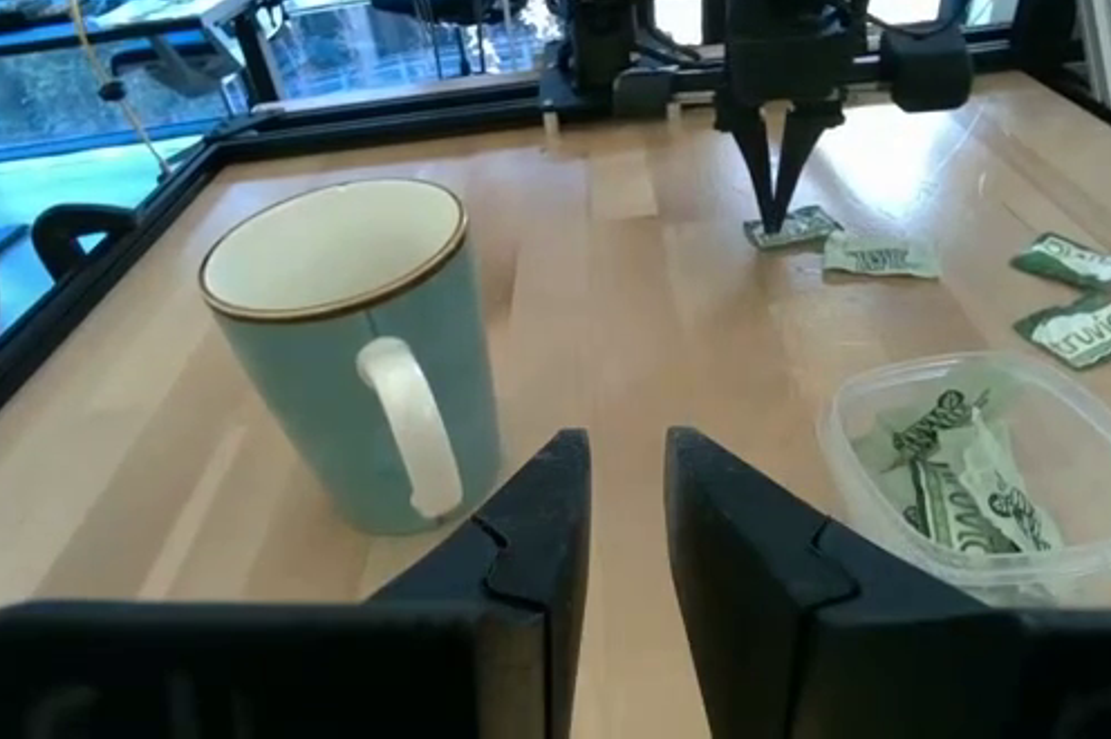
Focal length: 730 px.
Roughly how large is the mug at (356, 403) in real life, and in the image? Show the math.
Real size ~ 13.8 cm
Edge pixels: (324, 189), (376, 532)
Apparent size = sqrt((376 - 324)**2 + (532 - 189)**2) = 347 px
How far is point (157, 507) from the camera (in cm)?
32.7
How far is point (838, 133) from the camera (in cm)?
56.1
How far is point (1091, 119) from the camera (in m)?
0.523
